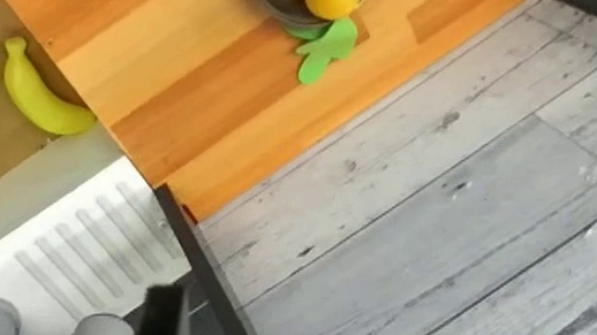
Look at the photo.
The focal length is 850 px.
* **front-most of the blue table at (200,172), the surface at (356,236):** Blue table not found.
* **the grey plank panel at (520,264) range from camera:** 47.0 cm.
